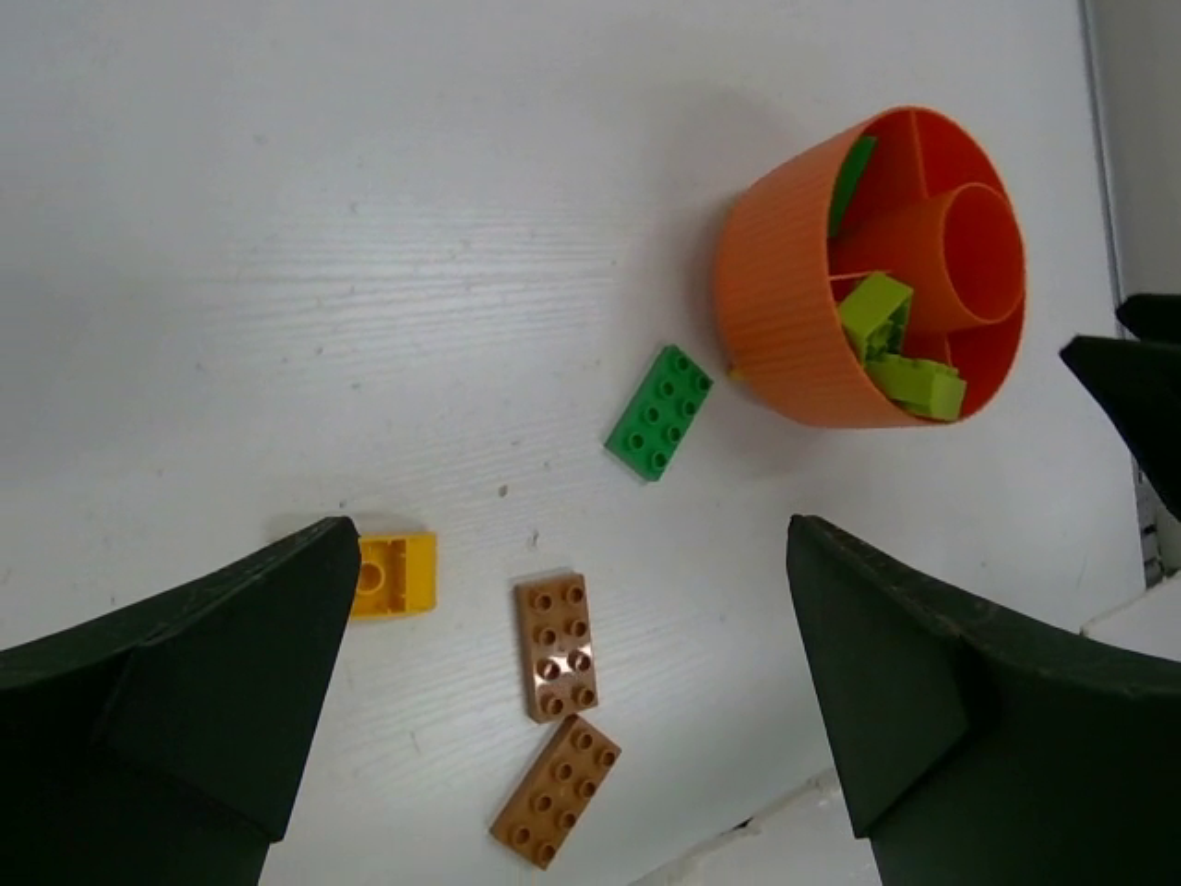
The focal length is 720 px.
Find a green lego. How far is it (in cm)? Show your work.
Position in the image: (646, 438)
Opposite edges: (629, 465), (693, 359)
Apparent size = √((693 − 629)² + (465 − 359)²) = 124 px
Real size ≈ 6.4 cm
Distance from the camera = focal length × real size ÷ apparent size = 720 × 6.4 ÷ 124 = 37.2 cm
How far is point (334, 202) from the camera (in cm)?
29.5
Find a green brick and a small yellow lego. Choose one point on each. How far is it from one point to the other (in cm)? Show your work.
Green brick: pixel (929, 388), depth ≈ 30.3 cm
Small yellow lego: pixel (395, 582), depth ≈ 28.6 cm
Gap across the image ≈ 23.4 cm
Depth gap = 30.3 − 28.6 = 1.7 cm
Total distance = √(gap across the image² + depth gap²) = √(23.4² + 1.7²) = 23.5 cm
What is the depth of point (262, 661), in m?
0.110
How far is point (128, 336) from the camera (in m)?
0.259
